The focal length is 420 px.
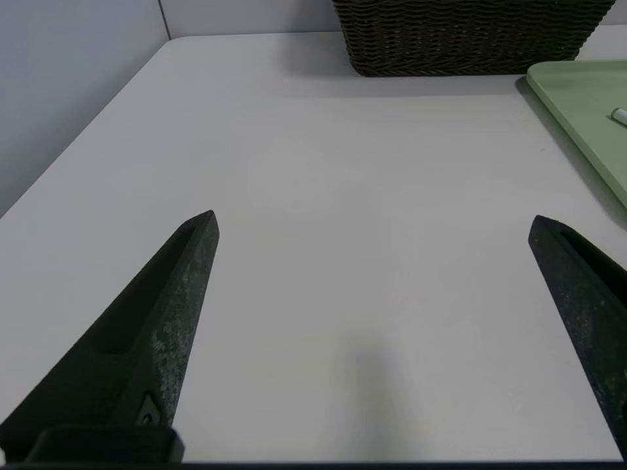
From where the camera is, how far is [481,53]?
418 millimetres

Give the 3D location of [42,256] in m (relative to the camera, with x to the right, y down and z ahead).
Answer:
(-0.169, 0.014, 0.272)

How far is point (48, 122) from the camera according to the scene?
40.4cm

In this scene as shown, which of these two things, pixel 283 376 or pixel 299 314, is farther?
pixel 299 314

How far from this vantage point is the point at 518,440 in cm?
16.5

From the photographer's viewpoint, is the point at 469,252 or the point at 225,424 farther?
the point at 469,252

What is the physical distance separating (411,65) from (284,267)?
297 millimetres

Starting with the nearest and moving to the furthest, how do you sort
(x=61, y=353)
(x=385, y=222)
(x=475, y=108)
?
(x=61, y=353), (x=385, y=222), (x=475, y=108)

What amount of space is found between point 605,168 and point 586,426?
0.628ft

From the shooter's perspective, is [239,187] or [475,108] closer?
[239,187]

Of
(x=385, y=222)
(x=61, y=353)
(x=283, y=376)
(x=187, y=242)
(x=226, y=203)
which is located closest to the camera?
(x=187, y=242)

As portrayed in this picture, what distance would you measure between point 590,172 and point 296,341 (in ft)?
0.811

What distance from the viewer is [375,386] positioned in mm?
189

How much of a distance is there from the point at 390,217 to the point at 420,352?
102 millimetres

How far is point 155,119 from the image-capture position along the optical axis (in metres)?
0.407

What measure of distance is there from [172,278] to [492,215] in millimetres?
229

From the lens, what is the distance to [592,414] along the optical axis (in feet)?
0.555

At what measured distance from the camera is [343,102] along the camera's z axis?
0.408 metres

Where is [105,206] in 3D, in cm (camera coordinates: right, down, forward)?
(-14.7, -2.0, 30.7)

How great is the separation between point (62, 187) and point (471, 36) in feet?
1.268

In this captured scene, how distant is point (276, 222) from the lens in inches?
10.98

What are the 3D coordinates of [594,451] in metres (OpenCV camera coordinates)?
(0.112, 0.086, 0.159)

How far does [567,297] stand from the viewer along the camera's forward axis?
99 millimetres
